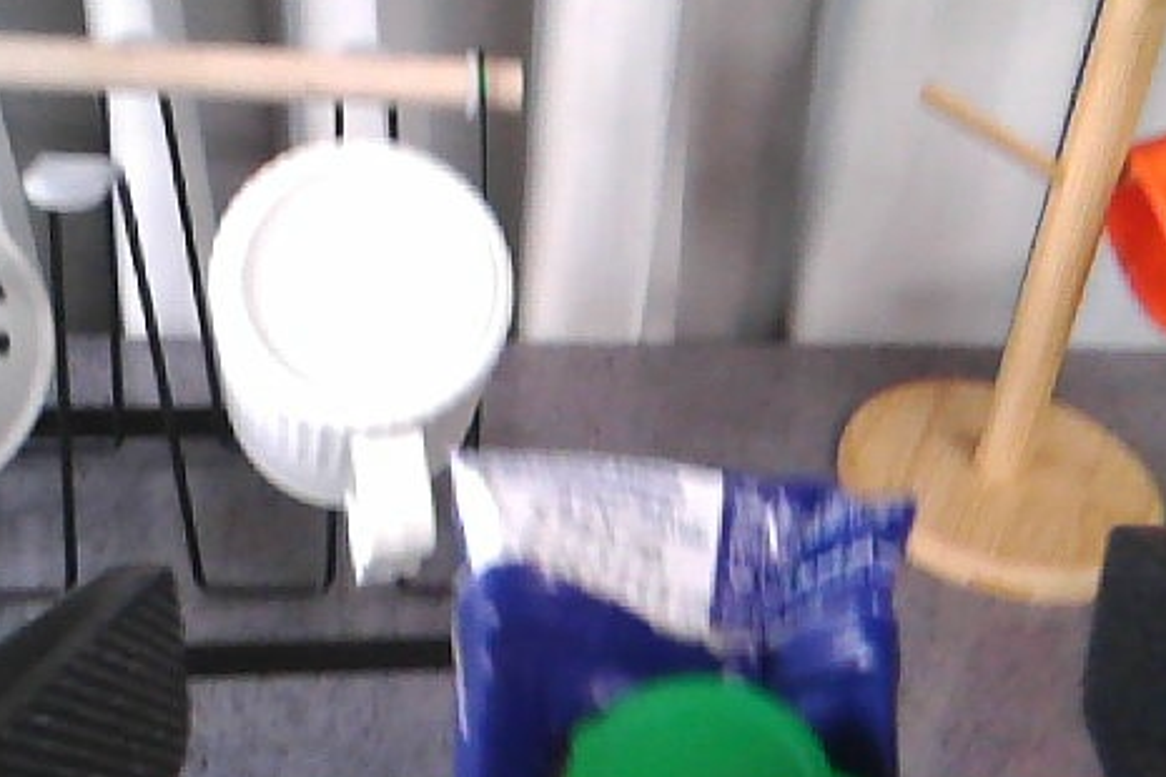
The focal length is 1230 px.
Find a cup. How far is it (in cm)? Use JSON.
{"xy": [359, 279], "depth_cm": 31.2}
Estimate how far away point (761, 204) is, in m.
0.573
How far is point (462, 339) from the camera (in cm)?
31.2
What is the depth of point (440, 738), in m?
0.371
